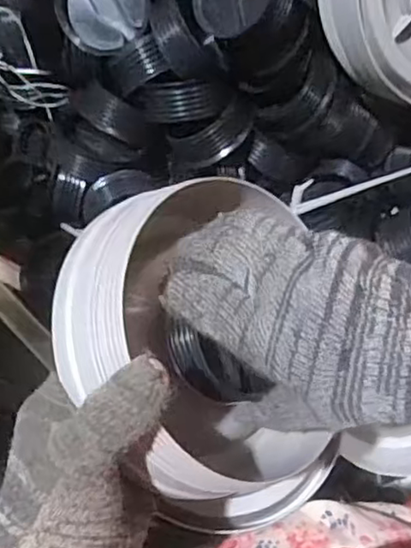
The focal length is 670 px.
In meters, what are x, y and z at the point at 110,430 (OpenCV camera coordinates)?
(-0.037, 0.061, 0.256)

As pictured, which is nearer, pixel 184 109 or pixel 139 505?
pixel 139 505

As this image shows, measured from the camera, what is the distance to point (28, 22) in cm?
56.4

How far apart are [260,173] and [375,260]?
29.0 cm

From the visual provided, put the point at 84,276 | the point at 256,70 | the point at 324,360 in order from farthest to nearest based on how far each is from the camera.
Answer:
the point at 256,70 → the point at 84,276 → the point at 324,360

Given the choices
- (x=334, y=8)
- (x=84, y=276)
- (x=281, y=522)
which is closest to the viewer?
(x=84, y=276)

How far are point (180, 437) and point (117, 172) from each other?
0.893ft

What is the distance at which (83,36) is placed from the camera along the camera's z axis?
21.44 inches

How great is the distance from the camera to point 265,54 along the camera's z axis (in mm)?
514

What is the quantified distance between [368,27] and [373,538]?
12.55 inches

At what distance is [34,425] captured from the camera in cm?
29.6

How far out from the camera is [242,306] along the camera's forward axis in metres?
0.270

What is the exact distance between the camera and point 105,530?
271mm

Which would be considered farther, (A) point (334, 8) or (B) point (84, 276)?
(A) point (334, 8)

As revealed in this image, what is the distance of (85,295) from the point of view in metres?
0.297

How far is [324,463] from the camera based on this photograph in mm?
429

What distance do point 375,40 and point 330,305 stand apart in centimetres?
24.9

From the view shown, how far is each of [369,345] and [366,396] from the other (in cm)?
2.4

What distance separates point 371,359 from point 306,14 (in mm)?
313

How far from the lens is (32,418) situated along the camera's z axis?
299 millimetres

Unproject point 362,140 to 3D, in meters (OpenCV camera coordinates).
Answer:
(0.128, -0.105, 0.550)

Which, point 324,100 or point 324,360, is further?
point 324,100

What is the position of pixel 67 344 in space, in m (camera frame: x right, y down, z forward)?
(-0.061, 0.032, 0.299)
